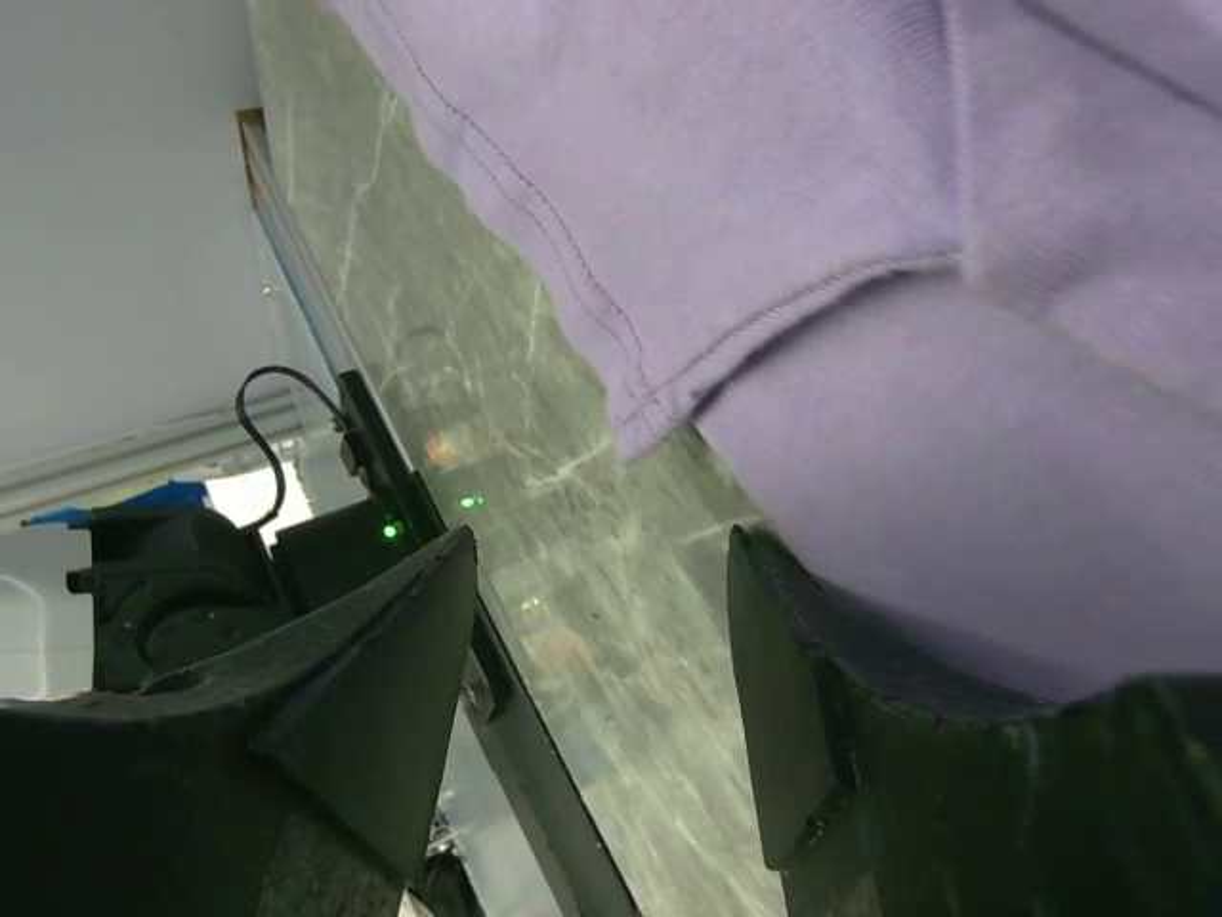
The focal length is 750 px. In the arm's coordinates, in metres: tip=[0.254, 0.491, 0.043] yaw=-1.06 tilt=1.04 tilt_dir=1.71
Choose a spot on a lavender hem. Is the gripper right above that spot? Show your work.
Lavender hem: pixel (806, 295)
Where the gripper would land: (698, 508)
Gap right in the picture ≈ 0.035 m
Gap up in the picture ≈ 0.061 m
Picture right, in the arm's axes = (cos(yaw), sin(yaw)) = (cos(-1.06), sin(-1.06)) = (0.489, -0.872)
Picture up, in the arm's axes = (-sin(yaw), cos(yaw)) = (0.872, 0.489)
Move = gap right × picture right + gap up × picture up = 0.035 × (0.489, -0.872) + 0.061 × (0.872, 0.489) = (0.070, -0.001) m
Goal = tip + move = (0.254, 0.491) + (0.070, -0.001) = (0.324, 0.490) m
Length of the move = √(0.070² + (-0.001)²) = 0.070 m
Lined up (within 0.02 m)? 0.070 ≥ 0.02, so no
